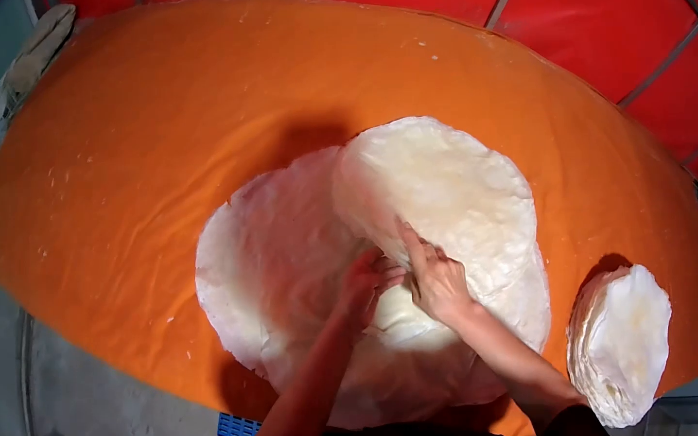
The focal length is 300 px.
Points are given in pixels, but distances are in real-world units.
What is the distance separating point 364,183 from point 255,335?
28.7cm

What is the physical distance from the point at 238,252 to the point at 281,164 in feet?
0.607

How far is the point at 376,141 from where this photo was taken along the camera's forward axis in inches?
21.52

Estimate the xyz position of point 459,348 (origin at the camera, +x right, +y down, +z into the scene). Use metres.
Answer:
(0.174, 0.208, 0.419)

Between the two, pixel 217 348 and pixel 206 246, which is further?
pixel 206 246

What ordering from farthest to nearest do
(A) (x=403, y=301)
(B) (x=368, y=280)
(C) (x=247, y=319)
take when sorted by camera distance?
(A) (x=403, y=301)
(C) (x=247, y=319)
(B) (x=368, y=280)

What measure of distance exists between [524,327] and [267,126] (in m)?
0.651

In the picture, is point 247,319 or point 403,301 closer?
point 247,319

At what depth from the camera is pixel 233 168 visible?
1.766ft

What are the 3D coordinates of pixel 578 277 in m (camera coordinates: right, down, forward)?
(0.538, 0.132, 0.541)

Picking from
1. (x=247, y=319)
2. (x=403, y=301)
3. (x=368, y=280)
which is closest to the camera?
(x=368, y=280)

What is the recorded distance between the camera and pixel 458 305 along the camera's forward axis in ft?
1.160

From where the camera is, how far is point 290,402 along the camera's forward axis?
0.282 meters

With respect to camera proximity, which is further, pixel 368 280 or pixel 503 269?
pixel 503 269

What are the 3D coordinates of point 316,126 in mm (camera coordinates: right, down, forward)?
(-69, -188, 597)

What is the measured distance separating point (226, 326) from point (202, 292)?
6.6 cm

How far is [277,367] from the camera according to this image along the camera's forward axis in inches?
15.51

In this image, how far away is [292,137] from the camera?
1.915 ft

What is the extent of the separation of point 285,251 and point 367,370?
22.4 cm

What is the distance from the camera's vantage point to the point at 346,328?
34.0 centimetres

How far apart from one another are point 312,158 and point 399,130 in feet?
0.579

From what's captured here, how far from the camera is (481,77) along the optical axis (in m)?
0.735

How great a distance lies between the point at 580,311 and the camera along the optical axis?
0.488m
